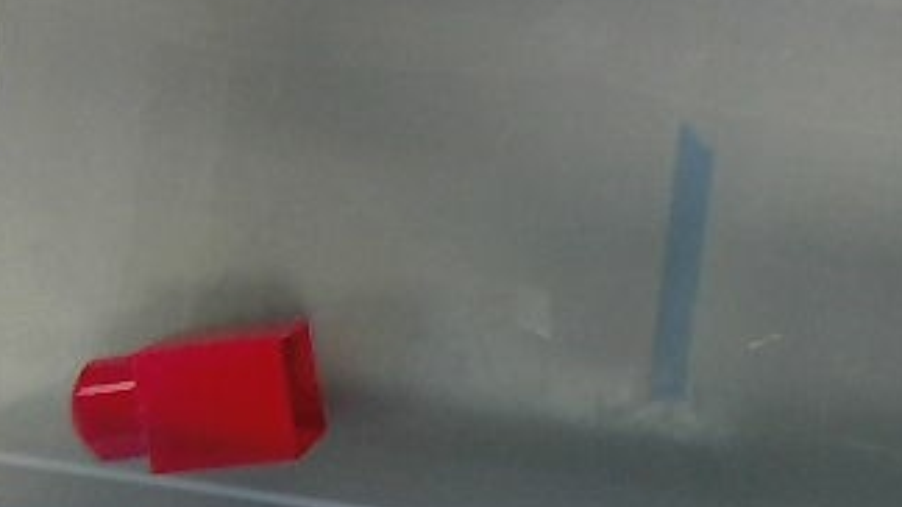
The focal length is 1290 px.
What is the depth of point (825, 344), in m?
0.345
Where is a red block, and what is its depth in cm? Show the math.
Pixel: (207, 402)
Edge pixels: (77, 426), (319, 385)
Size in pixels = sqrt((319 - 77)^2 + (426 - 385)^2) = 245 px
Real size ≈ 5.9 cm
Distance from the camera = focal length * real size / size in pixels = 1290 * 5.9 / 245 = 31.1 cm
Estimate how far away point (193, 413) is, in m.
0.313
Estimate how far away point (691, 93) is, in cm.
33.6
